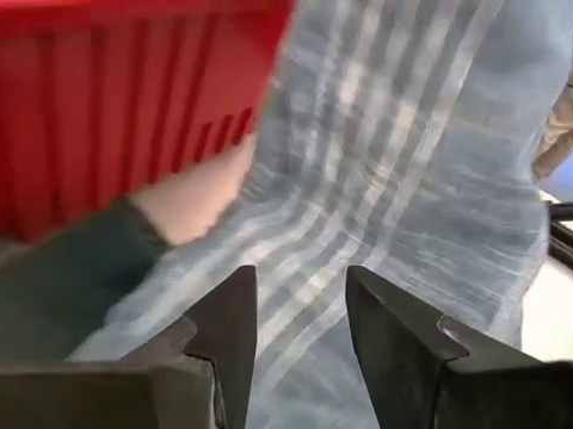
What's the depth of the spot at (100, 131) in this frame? about 25.9 cm
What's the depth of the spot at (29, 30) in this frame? about 16.7 cm
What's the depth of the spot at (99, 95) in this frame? about 23.5 cm
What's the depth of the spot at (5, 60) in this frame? about 17.3 cm
